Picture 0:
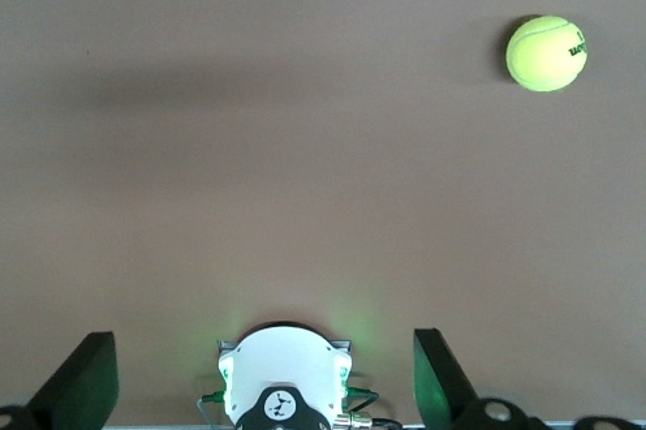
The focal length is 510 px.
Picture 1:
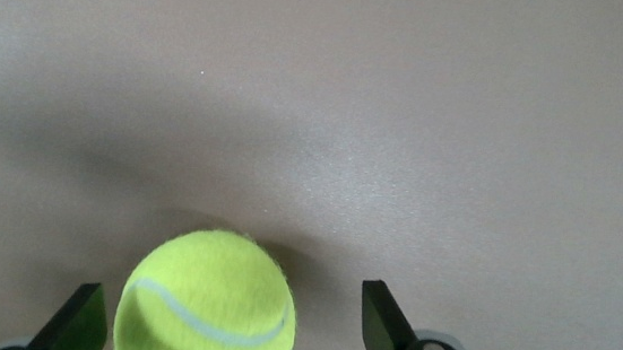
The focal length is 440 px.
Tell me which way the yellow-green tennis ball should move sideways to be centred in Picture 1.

right

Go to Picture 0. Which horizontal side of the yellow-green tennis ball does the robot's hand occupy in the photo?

left

